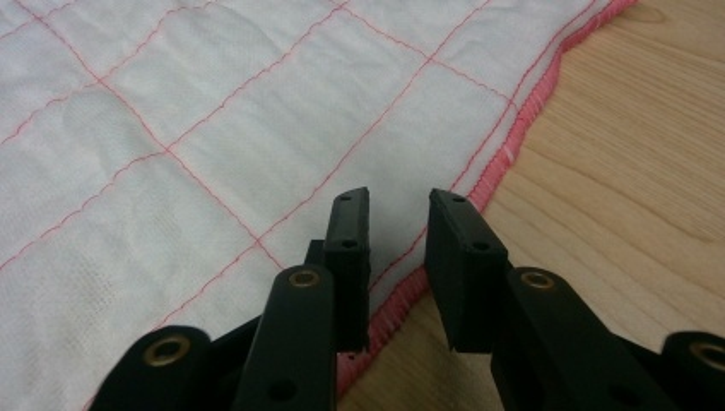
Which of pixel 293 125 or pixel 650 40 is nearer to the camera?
pixel 293 125

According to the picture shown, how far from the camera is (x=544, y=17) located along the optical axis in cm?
15.1

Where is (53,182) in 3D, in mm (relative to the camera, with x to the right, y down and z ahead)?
(-103, -8, 123)

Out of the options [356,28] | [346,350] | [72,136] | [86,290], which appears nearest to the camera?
[346,350]

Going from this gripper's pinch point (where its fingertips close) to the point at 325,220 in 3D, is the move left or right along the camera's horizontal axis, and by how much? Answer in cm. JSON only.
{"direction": "left", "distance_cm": 2.0}

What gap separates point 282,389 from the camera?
0.049 meters

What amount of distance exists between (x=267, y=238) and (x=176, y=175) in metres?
0.040

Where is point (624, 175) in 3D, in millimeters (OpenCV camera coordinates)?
(90, -10, 127)

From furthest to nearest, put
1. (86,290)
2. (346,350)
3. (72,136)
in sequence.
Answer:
(72,136)
(86,290)
(346,350)

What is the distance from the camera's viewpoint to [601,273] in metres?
0.112

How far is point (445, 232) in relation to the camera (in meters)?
0.081

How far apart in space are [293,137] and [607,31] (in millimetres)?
142

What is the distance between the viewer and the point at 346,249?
0.073m

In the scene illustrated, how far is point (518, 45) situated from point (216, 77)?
4.67 inches

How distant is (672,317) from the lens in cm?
10.6

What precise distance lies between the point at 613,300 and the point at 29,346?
16.5cm

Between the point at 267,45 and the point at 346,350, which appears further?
the point at 267,45

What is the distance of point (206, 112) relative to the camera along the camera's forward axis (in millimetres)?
136

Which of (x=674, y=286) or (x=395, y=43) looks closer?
(x=674, y=286)

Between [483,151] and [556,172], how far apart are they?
0.085 ft

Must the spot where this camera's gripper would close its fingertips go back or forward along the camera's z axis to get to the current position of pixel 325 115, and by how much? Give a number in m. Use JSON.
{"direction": "forward", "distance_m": 0.021}

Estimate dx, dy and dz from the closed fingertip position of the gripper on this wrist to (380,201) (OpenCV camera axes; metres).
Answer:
(-0.003, -0.008, 0.007)

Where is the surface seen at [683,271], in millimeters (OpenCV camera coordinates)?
(98, 20, 112)

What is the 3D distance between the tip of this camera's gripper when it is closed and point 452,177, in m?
0.029

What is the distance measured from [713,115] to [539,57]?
67 mm

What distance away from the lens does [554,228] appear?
11.8cm

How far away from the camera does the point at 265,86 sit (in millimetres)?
140
